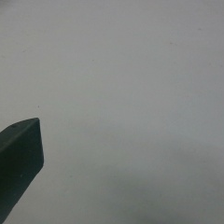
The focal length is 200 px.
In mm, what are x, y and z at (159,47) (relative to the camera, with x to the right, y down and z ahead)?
(57, -78, 243)

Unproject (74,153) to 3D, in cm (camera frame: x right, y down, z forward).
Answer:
(-3.0, 3.3, 16.1)

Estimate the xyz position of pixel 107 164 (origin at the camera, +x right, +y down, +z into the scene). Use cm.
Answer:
(-0.3, 4.0, 15.4)

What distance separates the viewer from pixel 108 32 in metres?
0.270

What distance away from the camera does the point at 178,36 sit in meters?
0.257

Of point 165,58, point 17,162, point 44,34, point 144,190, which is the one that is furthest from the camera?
point 44,34

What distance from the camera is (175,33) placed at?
264 mm

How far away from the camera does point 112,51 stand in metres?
0.242

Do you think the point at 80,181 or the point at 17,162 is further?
the point at 80,181

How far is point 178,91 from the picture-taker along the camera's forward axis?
197 millimetres

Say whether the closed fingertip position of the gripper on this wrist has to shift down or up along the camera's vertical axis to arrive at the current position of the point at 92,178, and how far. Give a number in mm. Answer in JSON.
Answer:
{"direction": "down", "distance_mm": 42}

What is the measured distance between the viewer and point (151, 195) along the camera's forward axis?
0.454 ft

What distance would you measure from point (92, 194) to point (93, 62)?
14.4cm

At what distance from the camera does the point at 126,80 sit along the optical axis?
210 millimetres

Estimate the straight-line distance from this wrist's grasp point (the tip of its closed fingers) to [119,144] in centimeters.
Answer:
5.7

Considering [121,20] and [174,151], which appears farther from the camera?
[121,20]

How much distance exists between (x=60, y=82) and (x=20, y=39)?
0.345ft

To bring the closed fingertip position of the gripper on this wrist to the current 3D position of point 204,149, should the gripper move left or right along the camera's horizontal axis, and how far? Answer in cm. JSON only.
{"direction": "right", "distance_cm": 6.0}

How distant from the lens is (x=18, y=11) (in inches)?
12.56

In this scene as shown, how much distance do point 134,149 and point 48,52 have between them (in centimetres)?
16.2

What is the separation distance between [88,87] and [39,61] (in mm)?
74

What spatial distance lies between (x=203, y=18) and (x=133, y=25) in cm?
10.4

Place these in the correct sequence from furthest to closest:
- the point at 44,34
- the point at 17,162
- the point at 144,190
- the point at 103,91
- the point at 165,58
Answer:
the point at 44,34
the point at 165,58
the point at 103,91
the point at 144,190
the point at 17,162

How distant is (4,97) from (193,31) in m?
0.242

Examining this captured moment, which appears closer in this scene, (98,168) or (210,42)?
(98,168)

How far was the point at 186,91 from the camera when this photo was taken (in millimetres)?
197

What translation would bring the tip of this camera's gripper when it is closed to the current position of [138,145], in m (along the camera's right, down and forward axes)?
(0.008, 0.020, 0.052)
